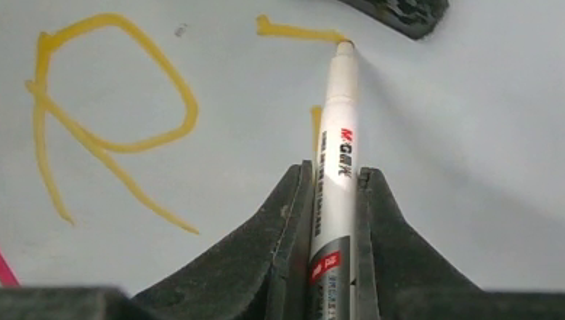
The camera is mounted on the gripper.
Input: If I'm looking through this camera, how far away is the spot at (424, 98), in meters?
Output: around 0.195 meters
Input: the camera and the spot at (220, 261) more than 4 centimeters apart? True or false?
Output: true
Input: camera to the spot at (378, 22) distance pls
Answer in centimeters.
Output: around 17.6 centimeters
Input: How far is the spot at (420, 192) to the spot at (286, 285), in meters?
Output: around 0.138 meters
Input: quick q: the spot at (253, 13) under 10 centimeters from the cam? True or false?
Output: false
